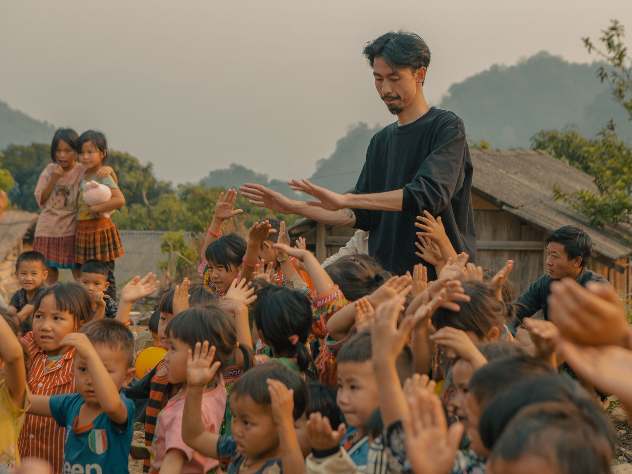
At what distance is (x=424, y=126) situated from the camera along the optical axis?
3.11 meters

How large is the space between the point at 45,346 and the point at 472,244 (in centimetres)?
232

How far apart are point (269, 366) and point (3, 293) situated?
932 cm

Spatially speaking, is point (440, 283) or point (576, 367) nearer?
point (576, 367)

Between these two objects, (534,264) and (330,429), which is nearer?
(330,429)

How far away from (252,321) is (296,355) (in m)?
0.91

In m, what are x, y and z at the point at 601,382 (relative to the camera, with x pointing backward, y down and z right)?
(-1.14, 0.29, 0.57)

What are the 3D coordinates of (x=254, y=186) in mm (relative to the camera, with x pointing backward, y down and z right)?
(-3161, -276, -332)

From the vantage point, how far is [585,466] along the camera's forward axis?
1.19m

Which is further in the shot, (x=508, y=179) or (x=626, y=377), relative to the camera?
(x=508, y=179)

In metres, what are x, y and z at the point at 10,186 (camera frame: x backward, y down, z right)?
(-31.21, -2.71, -16.24)

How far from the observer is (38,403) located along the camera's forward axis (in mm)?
2531

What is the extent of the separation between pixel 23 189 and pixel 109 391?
2023 inches

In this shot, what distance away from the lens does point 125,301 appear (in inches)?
126

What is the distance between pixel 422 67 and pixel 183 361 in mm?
1941

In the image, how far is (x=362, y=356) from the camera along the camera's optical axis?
6.59 feet

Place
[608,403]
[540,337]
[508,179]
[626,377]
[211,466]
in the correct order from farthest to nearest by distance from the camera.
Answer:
[508,179] → [608,403] → [211,466] → [540,337] → [626,377]

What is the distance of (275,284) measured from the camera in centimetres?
308

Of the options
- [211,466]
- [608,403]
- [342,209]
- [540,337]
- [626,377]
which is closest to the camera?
[626,377]

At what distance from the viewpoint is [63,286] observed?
3093 mm

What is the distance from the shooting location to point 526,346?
3.47 meters

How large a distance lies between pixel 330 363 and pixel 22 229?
39.9 feet

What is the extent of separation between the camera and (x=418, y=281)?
9.31ft
